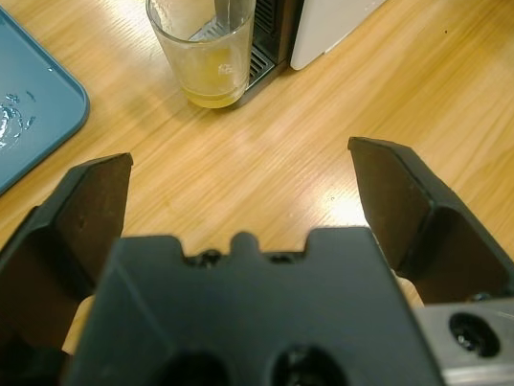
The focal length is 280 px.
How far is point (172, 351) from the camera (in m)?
0.041
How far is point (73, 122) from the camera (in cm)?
27.8
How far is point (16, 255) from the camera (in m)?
0.065
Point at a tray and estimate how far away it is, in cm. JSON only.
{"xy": [5, 103], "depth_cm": 28.5}
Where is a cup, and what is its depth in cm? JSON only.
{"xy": [200, 3], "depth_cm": 23.5}
